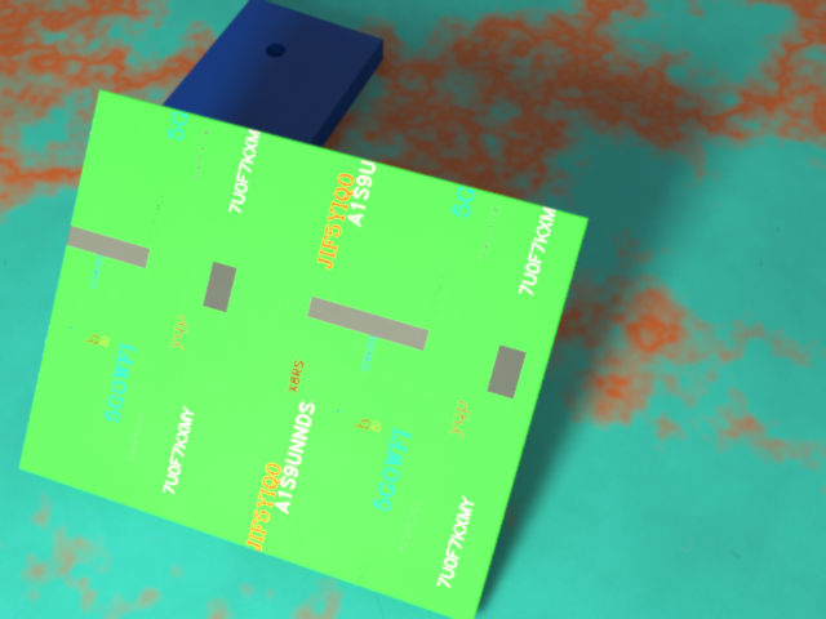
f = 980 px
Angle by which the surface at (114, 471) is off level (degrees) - 39°
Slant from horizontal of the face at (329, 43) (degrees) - 0°
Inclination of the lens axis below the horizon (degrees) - 58°
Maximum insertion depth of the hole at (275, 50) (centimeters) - 0.6 cm
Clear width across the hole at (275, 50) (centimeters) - 0.9 cm
